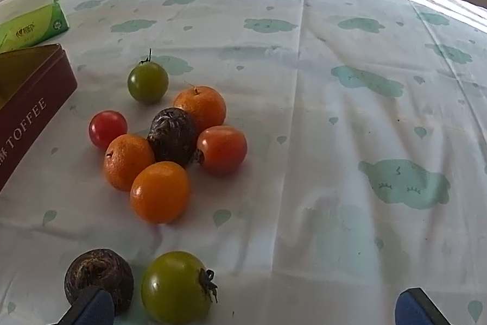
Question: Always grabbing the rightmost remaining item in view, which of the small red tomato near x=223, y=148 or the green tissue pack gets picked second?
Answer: the green tissue pack

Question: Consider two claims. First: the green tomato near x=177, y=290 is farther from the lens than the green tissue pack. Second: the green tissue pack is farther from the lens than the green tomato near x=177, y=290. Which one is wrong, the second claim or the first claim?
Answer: the first claim

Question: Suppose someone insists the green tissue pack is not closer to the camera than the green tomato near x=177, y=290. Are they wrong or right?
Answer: right

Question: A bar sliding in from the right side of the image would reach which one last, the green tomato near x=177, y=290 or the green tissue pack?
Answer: the green tissue pack

